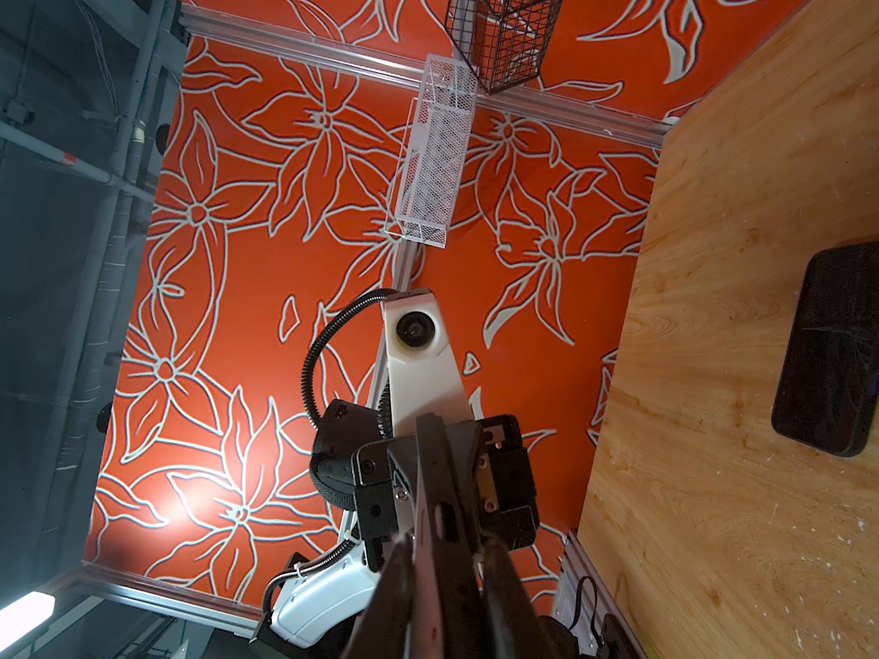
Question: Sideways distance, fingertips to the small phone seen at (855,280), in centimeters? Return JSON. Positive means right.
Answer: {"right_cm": 31.2}

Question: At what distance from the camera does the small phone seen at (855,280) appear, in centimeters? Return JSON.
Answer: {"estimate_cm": 30.3}

